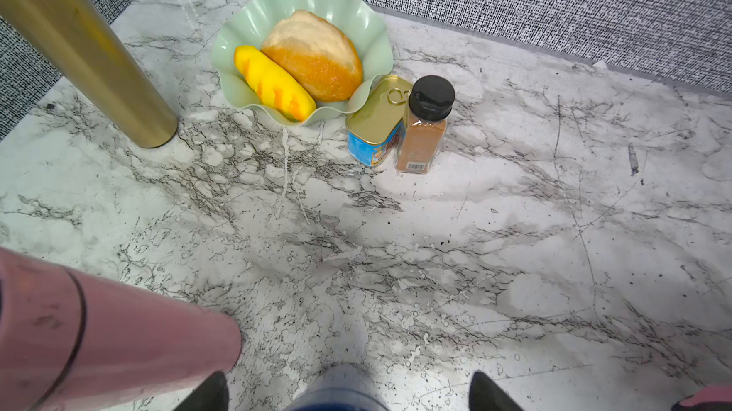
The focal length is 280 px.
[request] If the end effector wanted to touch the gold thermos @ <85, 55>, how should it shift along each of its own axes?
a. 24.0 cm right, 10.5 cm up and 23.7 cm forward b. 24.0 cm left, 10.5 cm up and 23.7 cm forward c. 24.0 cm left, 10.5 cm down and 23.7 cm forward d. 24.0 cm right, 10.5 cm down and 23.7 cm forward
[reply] b. 24.0 cm left, 10.5 cm up and 23.7 cm forward
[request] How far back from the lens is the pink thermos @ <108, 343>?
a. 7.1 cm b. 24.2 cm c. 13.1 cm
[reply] c. 13.1 cm
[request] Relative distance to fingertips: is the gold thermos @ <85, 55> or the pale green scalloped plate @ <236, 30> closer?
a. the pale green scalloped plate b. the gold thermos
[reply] b. the gold thermos
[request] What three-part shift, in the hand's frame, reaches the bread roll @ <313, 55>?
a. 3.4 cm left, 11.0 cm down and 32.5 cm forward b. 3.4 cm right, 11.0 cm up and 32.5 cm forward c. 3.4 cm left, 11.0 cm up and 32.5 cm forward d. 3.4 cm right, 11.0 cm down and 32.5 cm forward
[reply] c. 3.4 cm left, 11.0 cm up and 32.5 cm forward
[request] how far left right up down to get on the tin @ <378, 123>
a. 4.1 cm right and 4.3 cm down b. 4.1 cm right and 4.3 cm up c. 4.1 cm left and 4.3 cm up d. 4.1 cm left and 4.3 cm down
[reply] b. 4.1 cm right and 4.3 cm up
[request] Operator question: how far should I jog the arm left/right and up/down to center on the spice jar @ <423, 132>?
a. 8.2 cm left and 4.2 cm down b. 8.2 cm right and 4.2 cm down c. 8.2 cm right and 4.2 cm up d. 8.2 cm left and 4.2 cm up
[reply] c. 8.2 cm right and 4.2 cm up
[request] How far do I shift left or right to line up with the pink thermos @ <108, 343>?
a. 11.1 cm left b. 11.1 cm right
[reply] a. 11.1 cm left
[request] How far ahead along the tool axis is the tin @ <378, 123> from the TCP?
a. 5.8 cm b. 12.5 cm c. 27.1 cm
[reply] c. 27.1 cm
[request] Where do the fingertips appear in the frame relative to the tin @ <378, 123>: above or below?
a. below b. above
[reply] a. below
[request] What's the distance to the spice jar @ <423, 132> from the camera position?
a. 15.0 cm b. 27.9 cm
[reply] b. 27.9 cm
